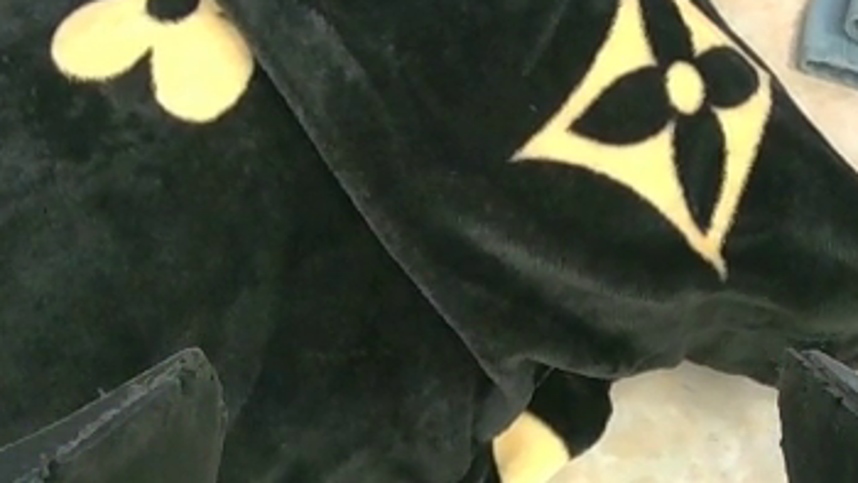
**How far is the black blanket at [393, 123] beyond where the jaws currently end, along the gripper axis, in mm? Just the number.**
196

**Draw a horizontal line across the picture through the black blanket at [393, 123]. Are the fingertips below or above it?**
below

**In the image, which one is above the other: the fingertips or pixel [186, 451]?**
the fingertips

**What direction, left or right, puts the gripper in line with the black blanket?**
left

